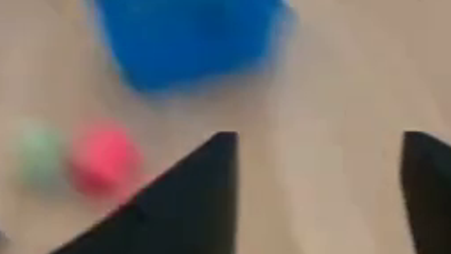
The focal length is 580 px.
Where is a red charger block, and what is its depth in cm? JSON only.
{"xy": [105, 158], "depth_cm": 38.9}
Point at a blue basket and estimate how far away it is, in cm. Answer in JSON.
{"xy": [192, 6], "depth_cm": 55.7}
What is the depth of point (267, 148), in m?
0.43
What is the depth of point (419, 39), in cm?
53.7
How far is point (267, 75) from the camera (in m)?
0.50
